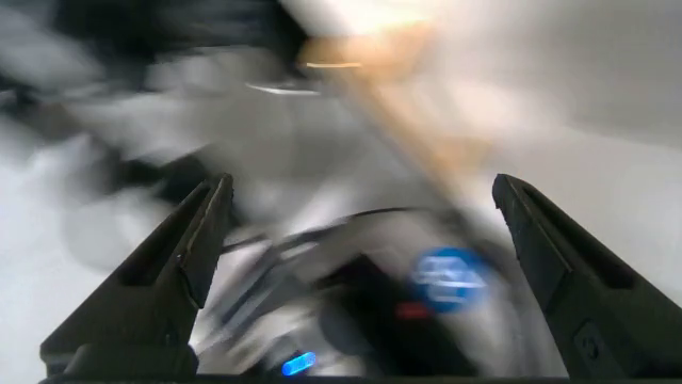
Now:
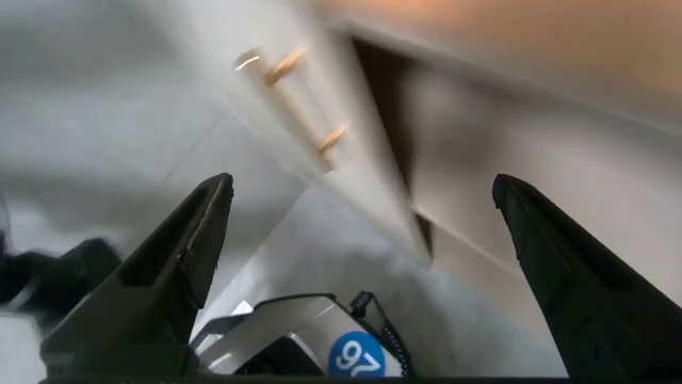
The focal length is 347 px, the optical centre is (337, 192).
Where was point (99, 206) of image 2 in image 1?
[200, 114]
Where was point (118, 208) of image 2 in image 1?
[217, 117]
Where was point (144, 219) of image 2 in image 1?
[240, 130]
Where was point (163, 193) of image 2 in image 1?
[256, 104]
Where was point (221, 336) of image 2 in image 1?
[312, 246]
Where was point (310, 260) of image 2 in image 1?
[402, 182]
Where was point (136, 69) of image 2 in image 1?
out of view
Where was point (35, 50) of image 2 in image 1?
out of view
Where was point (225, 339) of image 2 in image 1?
[316, 248]
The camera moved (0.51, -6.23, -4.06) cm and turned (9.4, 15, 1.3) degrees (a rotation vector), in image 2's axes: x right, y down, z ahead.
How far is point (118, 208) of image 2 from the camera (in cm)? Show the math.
Same point in image 1: (217, 117)
Lens distortion: small
Corrected for the turn = (217, 117) rotated by (-9.4, -15, -1.3) degrees = (105, 173)
Disparity in y = 173 − 208 = -35 px
Pixels from centre = 173 − 192 = -19 px
Depth = (focal length × move down − pixels from centre × move ahead) ÷ disparity = (347 × (-6.23) − (-19) × (-4.06)) ÷ (-35) = (-2161.81 − 77.14) ÷ (-35) = -2238.95 ÷ (-35) = 64.0 cm
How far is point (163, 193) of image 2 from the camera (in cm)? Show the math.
Same point in image 1: (256, 104)
Lens distortion: small
Corrected for the turn = (256, 104) rotated by (-9.4, -15, -1.3) degrees = (154, 160)
Disparity in y = 160 − 193 = -33 px
Pixels from centre = 160 − 192 = -32 px
Depth = (focal length × move down − pixels from centre × move ahead) ÷ disparity = (347 × (-6.23) − (-32) × (-4.06)) ÷ (-33) = (-2161.81 − 129.92) ÷ (-33) = -2291.73 ÷ (-33) = 69.4 cm
